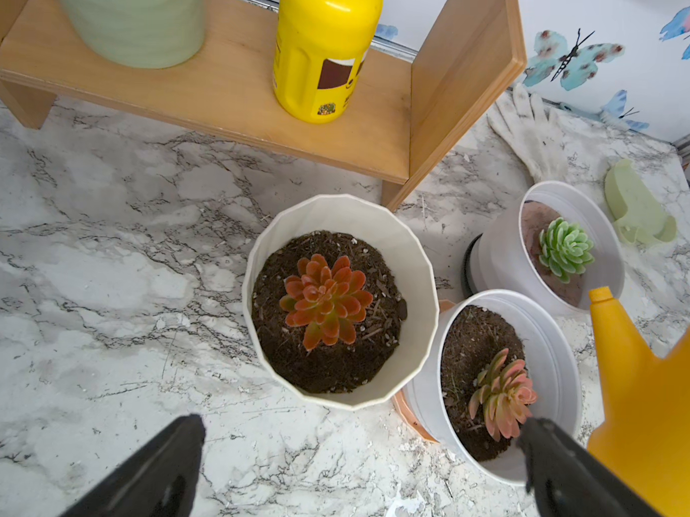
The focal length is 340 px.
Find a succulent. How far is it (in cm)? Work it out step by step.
Pixel: (325, 300)
Edges: (288, 313), (362, 289)
Size in the image = sqrt((362 - 288)^2 + (313 - 289)^2) = 78 px
Physical size ≈ 5.7 cm
Depth = focal length * physical size / size in the image = 340 * 5.7 / 78 = 24.8 cm
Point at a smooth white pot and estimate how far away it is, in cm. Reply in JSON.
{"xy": [328, 212], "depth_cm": 26.8}
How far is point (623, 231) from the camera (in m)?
0.502
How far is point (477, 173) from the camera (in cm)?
48.3
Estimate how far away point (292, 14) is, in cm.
23.6
